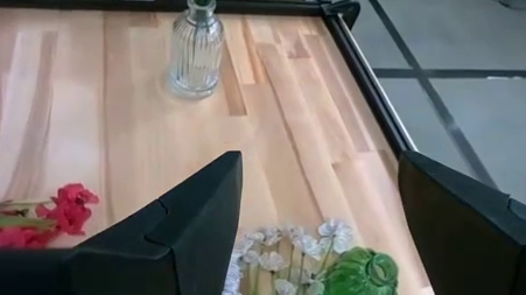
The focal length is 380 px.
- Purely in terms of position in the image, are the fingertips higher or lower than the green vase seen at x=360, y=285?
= higher
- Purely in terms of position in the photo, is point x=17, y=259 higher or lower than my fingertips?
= lower
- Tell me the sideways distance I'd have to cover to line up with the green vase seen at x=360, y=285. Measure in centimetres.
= right 4.6
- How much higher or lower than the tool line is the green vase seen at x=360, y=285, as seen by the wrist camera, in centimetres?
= down 20.4
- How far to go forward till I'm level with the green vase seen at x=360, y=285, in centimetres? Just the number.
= 15.4
